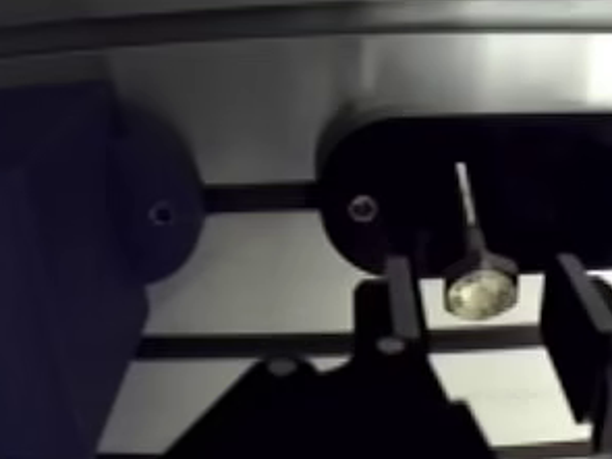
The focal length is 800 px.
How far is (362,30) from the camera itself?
20.6 centimetres

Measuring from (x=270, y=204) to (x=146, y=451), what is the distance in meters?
0.105

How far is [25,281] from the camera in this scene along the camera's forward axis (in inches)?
6.28

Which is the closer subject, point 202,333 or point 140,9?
point 140,9

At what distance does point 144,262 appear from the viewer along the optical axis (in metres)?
0.223

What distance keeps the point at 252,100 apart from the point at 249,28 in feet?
0.065

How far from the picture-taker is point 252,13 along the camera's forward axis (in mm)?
210

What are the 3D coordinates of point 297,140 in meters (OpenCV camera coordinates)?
(-0.002, -0.024, 0.217)

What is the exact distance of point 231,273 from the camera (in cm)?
23.6

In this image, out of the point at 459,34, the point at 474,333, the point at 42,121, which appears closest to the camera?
the point at 42,121

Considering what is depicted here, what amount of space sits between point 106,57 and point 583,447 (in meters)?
0.205

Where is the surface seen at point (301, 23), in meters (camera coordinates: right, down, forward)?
(-0.001, -0.055, 0.210)

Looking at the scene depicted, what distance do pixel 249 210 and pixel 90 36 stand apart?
6.8 centimetres

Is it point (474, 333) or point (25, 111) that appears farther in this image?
point (474, 333)

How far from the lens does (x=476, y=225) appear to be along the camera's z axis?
189mm

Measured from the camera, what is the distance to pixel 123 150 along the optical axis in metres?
0.213

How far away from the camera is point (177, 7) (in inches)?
7.99
